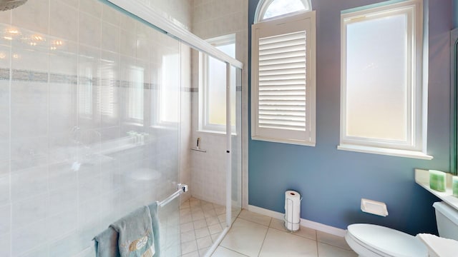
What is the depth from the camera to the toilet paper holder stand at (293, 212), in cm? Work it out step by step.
Edges: (293, 199), (292, 231)
True size across the line of sight ~ 33.7 cm
Apparent size = sqrt((293 - 292)**2 + (231 - 199)**2) = 32 px
Focal length ~ 190 px
Distance = focal length * true size / apparent size = 190 * 33.7 / 32 = 200.1 cm
